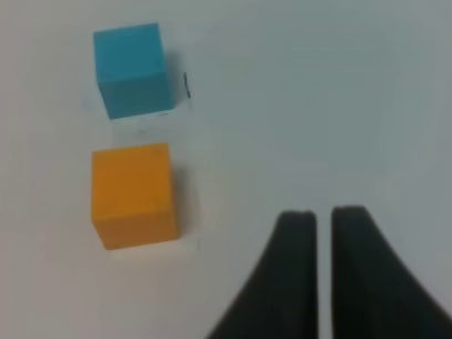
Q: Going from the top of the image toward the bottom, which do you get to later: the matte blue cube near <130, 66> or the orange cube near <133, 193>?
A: the orange cube
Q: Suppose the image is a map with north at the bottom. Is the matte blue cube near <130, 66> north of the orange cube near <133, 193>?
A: no
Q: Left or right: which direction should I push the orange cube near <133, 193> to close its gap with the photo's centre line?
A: right
